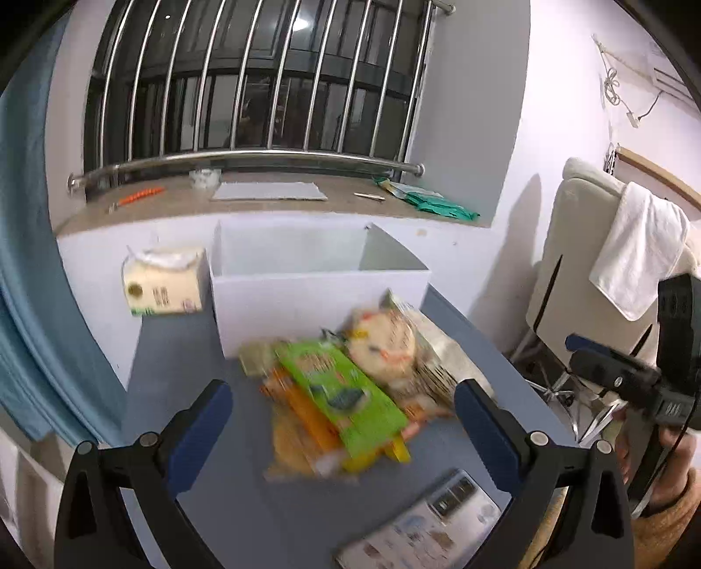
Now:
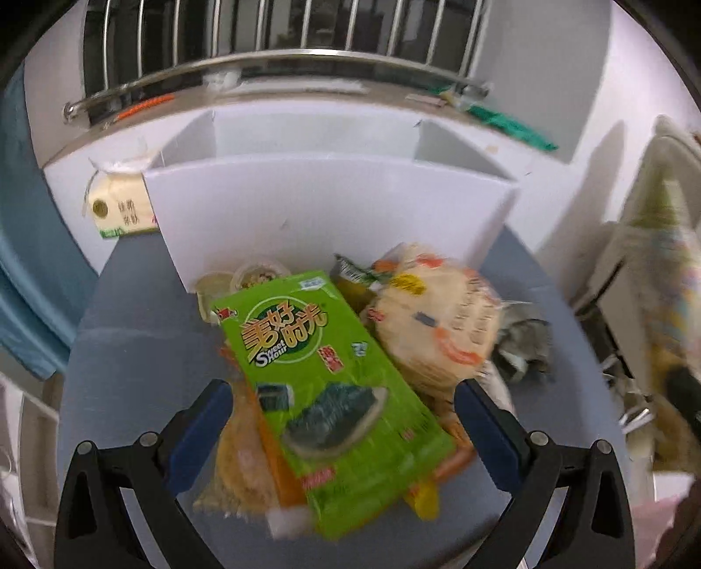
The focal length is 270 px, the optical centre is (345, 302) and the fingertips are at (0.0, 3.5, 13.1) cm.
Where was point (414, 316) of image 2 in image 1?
[368, 349]
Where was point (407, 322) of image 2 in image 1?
[366, 353]
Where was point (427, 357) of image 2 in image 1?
[380, 367]
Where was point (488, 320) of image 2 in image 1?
[407, 335]
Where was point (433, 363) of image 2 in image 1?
[385, 371]
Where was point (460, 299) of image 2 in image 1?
[389, 330]
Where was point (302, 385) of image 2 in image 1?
[330, 388]
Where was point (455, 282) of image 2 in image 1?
[384, 322]
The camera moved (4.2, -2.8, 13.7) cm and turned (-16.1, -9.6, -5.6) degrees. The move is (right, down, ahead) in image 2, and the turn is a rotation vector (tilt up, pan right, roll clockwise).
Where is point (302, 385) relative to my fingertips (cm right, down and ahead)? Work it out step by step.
In image 1: (330, 388)
Lens distortion: small
With the camera's turn undone = (330, 388) rotated by (16.1, 9.6, 5.6) degrees = (371, 310)
Parallax in y = 310 - 385 = -75 px
Pixels from centre = 310 - 302 = 8 px
Depth = (focal length × move down - pixels from centre × move ahead) / parallax = (270 × (-2.8) - 8 × 13.7) / (-75) = (-756 - 109.6) / (-75) = -865.6 / (-75) = 11.5 cm
Right of the camera ≈ -1.9 cm
Down from the camera ≈ 3.7 cm
From the fingertips = (right, down, depth) - fingertips = (-1.9, 3.7, 11.5) - (0.0, 3.5, 13.1) = (-1.9, 0.2, -1.6) cm
Would the fingertips close on that exact spot? yes
